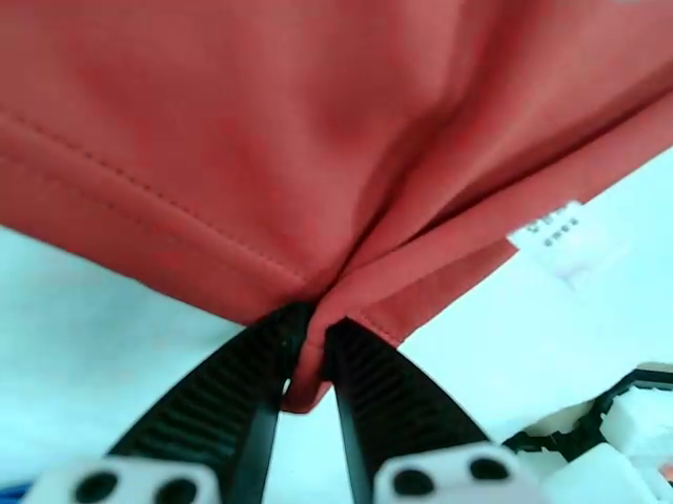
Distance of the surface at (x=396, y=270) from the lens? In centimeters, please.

Around 12.5 cm.

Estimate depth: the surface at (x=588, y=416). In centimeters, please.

The depth is 22.0 cm.

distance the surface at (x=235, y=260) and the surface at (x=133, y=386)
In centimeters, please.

It comes to 4.2 cm.

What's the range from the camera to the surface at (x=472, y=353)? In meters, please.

Somewhere near 0.155 m.

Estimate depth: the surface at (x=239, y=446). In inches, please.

Estimated at 3.2 in.

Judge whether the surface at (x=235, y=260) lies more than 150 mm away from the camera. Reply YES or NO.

NO

